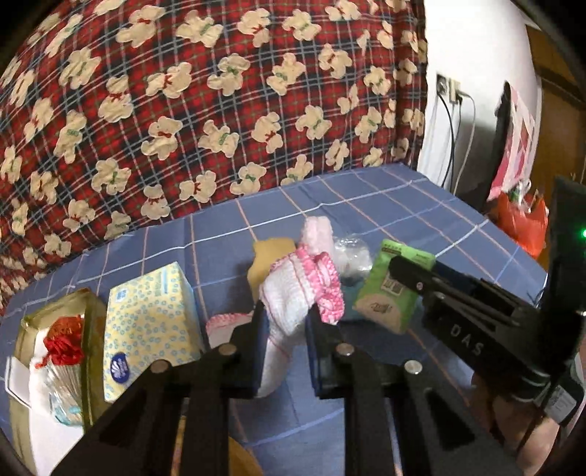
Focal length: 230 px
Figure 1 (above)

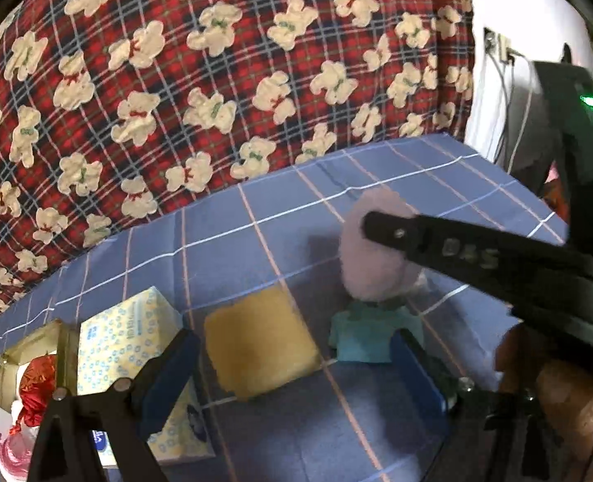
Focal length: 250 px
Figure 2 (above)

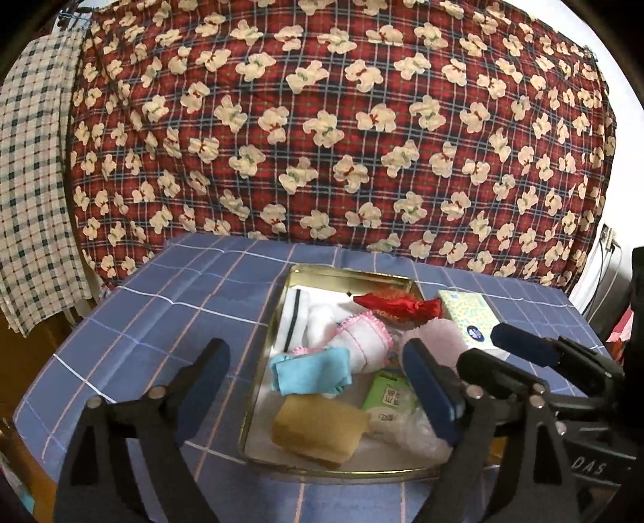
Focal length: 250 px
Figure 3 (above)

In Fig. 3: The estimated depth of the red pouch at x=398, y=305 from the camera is 28.3 centimetres.
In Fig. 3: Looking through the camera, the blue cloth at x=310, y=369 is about 17.9 centimetres away.
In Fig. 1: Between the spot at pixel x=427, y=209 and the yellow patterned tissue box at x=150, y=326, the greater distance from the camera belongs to the spot at pixel x=427, y=209.
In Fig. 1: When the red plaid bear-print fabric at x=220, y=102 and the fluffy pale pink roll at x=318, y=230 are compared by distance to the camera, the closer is the fluffy pale pink roll.
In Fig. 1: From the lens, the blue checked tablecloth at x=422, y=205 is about 35.9 centimetres away.
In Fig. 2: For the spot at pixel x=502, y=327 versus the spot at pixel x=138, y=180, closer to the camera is the spot at pixel x=502, y=327.
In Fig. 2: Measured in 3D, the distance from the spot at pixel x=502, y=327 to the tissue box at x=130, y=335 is 29.5 centimetres.
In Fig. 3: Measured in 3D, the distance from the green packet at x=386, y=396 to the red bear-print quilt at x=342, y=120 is 43.7 centimetres.
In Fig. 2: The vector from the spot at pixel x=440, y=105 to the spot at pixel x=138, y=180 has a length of 55.8 centimetres.
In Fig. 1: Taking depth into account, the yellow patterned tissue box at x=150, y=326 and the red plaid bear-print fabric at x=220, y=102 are 33.1 centimetres apart.
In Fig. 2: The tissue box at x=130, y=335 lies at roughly 13.6 centimetres from the camera.
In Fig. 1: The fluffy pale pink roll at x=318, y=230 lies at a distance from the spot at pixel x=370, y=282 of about 6.8 centimetres.
